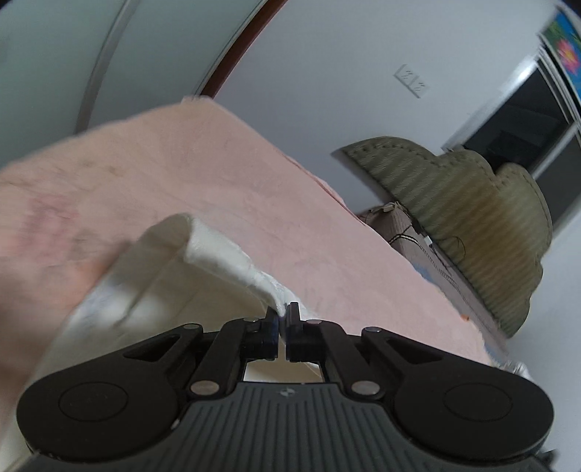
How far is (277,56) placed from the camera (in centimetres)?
113.9

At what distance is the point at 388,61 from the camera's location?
3.515 ft

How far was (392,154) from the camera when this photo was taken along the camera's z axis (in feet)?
4.14

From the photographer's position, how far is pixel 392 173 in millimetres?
1302

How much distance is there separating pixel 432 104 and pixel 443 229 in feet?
2.25

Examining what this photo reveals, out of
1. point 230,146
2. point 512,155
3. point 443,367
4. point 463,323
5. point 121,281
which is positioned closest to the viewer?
point 443,367

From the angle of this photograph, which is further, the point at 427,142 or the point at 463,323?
the point at 427,142

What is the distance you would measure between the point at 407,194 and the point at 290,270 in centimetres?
117.5

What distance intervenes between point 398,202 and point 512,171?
0.73 metres

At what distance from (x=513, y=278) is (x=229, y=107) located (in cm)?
210.7

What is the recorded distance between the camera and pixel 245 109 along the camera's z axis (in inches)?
51.40

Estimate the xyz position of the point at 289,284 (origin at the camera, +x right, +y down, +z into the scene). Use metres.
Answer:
(-0.002, 0.062, 0.351)

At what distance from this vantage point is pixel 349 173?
1.38 meters

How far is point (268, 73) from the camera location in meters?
1.19

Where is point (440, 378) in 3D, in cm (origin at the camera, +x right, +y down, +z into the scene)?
(4.3, 4.0, 6.2)

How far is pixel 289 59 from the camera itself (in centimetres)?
114.2

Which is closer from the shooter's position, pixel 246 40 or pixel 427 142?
pixel 246 40

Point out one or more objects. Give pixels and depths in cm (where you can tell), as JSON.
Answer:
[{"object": "green quilted headboard", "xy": [473, 218], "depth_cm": 132.0}, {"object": "cream pants", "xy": [219, 255]}, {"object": "bed", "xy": [223, 174], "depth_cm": 41.4}, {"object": "white wall", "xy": [345, 71], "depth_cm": 113.2}, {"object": "dark window", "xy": [528, 118]}]
